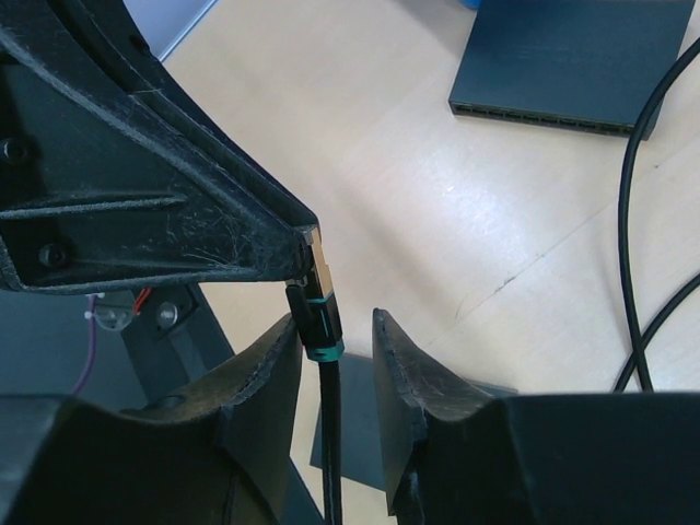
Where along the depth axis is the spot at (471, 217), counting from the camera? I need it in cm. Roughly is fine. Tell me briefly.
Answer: 37cm or so.
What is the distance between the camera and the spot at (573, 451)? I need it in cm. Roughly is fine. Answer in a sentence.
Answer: I'd say 3cm.
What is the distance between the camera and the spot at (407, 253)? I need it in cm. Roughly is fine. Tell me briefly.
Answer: 39cm or so.
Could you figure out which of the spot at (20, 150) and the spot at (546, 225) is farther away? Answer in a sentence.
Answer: The farther one is the spot at (546, 225).
